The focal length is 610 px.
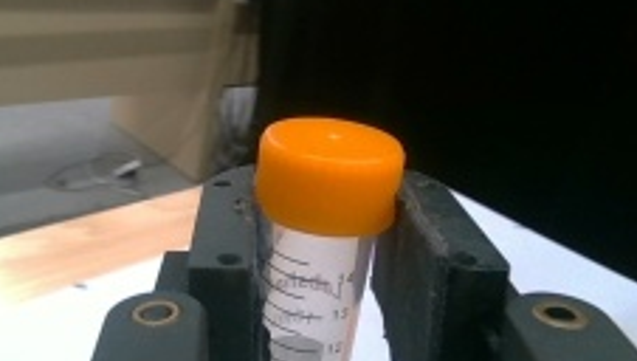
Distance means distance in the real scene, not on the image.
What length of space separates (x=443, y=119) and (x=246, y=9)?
801 millimetres

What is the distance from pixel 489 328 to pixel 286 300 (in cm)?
3.3

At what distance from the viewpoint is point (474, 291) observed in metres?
0.080

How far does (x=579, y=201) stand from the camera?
46.96 inches

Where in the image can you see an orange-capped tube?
(314, 297)

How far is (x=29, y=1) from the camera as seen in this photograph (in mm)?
1410

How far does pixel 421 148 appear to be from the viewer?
142.4 cm

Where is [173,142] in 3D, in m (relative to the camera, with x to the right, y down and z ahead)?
(-0.499, -0.130, 2.060)

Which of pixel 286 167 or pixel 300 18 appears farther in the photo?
pixel 300 18

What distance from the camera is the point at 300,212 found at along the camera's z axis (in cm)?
9.3

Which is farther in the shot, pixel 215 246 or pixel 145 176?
pixel 145 176

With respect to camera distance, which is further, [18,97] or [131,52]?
[131,52]

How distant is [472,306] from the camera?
0.080 metres

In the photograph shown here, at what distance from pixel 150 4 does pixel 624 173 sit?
1.219 meters

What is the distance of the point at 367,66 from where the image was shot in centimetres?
148.4

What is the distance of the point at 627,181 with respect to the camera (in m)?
1.132

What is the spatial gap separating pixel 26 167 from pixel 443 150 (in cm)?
129.4

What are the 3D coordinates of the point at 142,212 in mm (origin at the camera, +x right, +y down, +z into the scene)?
(-151, 28, 511)
